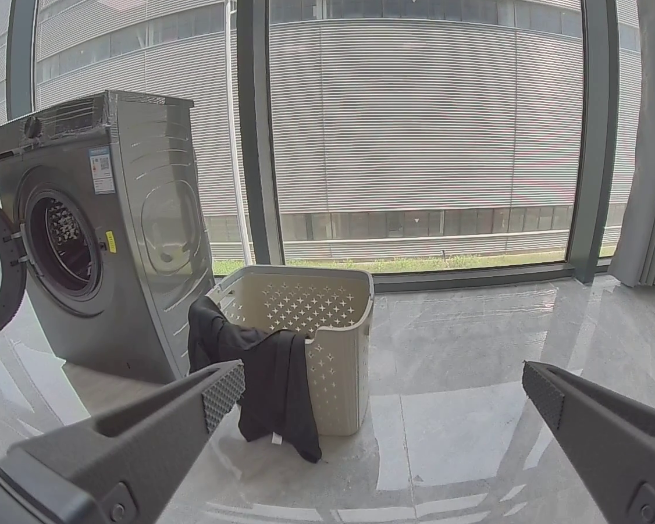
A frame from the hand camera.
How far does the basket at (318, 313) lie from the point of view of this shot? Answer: 84.0 centimetres.
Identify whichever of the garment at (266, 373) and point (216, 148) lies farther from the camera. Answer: Point (216, 148).
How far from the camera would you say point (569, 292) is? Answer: 111.0 centimetres.
